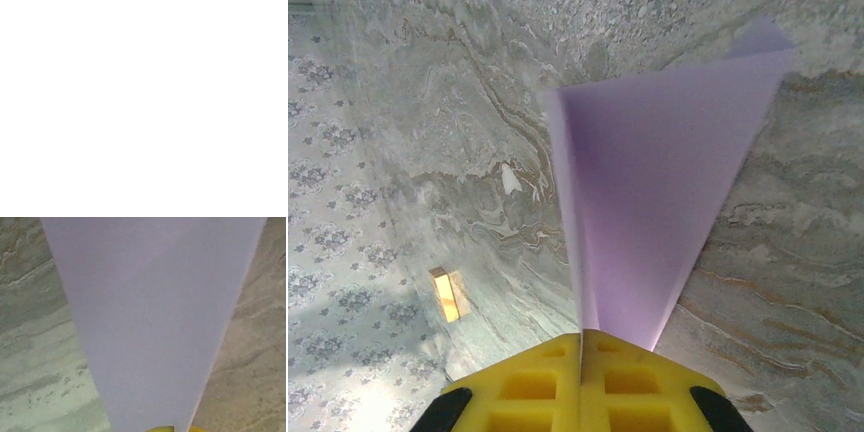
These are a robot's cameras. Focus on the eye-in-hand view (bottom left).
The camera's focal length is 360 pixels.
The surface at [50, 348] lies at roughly 0.121 m from the camera.
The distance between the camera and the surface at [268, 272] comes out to 0.102 m.
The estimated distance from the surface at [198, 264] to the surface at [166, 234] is 0.014 m.
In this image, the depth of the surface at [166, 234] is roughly 0.109 m.
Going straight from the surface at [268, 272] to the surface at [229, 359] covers 0.028 m.
